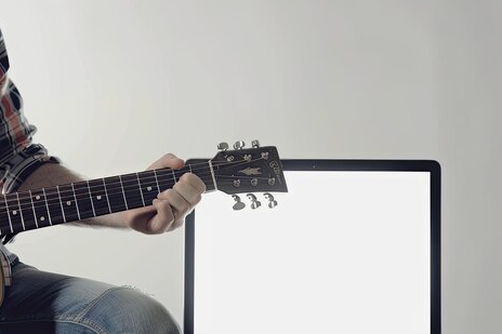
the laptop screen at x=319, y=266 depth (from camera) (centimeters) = 223
